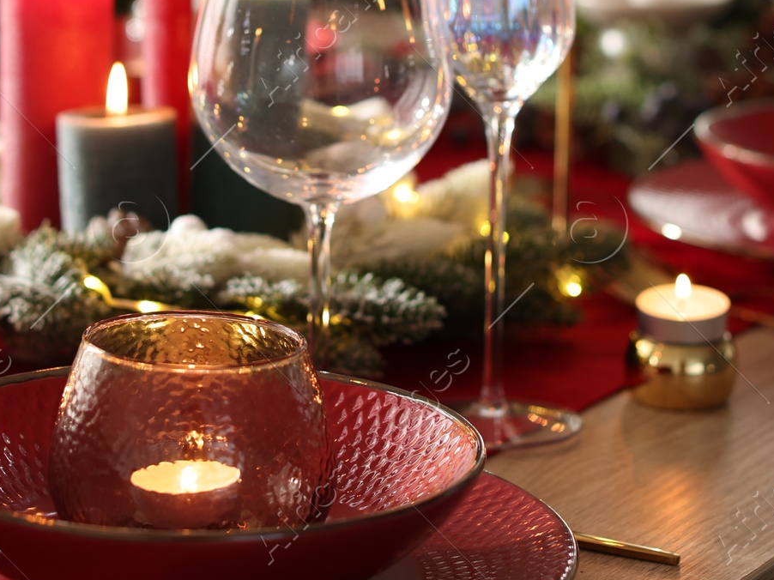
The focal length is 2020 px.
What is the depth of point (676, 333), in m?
0.913
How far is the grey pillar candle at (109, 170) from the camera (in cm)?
102.1
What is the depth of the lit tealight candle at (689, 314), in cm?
92.3
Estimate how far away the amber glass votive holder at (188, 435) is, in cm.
62.5
